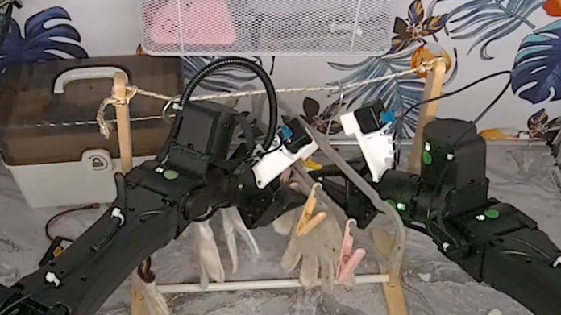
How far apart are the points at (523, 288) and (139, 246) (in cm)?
37.5
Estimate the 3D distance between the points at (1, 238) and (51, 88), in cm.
29.0
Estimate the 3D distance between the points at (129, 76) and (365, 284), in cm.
54.5
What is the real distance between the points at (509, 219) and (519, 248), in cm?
4.9
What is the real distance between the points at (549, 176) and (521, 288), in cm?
72.7
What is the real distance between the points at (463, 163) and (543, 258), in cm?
12.6
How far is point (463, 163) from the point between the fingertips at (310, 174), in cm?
22.3
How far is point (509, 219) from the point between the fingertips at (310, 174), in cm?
26.5
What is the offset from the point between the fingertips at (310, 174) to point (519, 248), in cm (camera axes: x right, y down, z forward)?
18.3, 8.6, -21.4
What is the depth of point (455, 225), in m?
0.64
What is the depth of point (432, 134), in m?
0.66
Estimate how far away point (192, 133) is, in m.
0.69
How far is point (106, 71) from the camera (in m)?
1.05
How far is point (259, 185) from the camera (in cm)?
76.2
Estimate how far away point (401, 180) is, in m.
0.72
